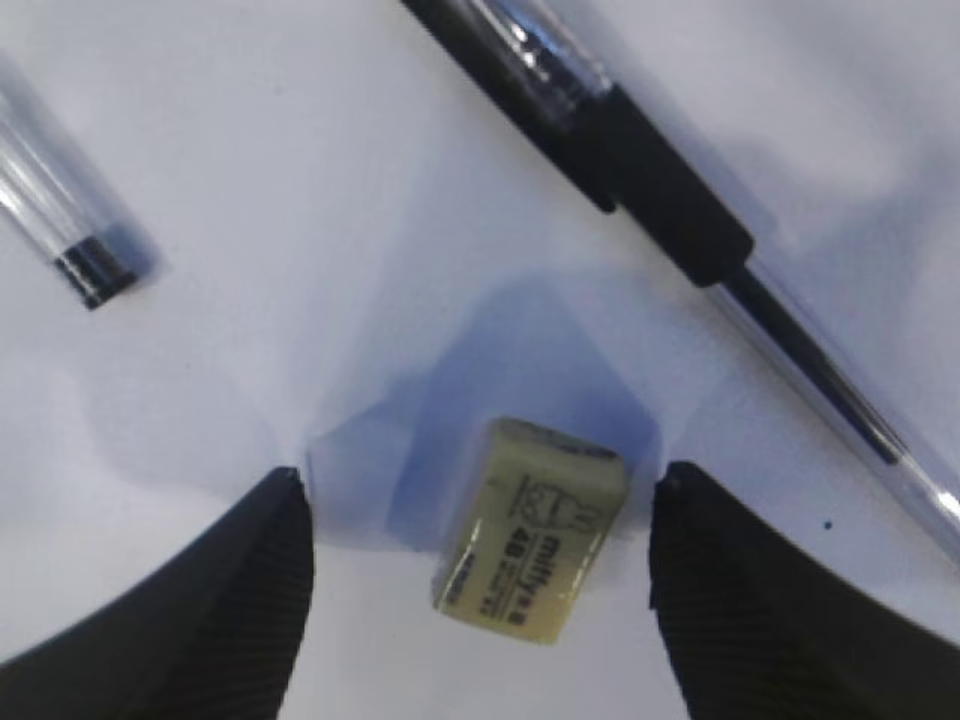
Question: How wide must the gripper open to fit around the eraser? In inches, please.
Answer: 0.8 inches

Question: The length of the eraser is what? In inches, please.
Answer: 1.3 inches

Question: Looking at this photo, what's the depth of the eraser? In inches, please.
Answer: 4.5 inches

